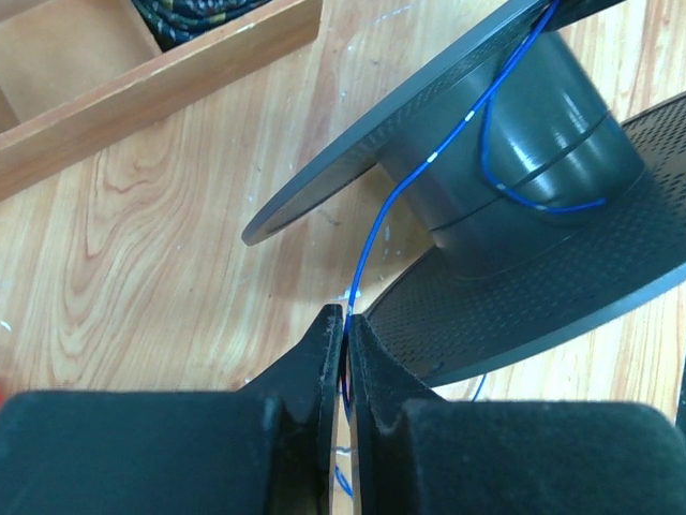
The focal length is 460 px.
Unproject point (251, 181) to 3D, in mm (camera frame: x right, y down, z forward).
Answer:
(-54, -44, 273)

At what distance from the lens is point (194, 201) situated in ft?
0.88

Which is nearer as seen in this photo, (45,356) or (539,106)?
(539,106)

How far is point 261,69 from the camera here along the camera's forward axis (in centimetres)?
27.7

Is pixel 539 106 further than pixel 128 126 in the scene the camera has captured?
No

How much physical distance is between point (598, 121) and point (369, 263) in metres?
0.15

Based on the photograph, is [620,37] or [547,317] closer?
[547,317]

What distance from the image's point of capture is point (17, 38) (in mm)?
259

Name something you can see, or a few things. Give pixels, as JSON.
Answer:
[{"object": "cable", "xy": [379, 219]}]

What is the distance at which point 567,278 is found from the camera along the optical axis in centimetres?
13.0

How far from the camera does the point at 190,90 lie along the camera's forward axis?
0.26 meters

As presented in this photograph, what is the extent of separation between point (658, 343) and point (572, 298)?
0.766ft

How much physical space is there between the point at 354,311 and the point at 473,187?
132 mm

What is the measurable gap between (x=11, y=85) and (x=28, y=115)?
1.9 centimetres

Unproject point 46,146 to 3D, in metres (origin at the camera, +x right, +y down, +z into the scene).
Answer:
(-0.149, -0.056, 0.231)

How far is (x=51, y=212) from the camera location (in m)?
0.26

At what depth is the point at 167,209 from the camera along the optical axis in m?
0.27

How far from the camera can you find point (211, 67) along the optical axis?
24.6cm
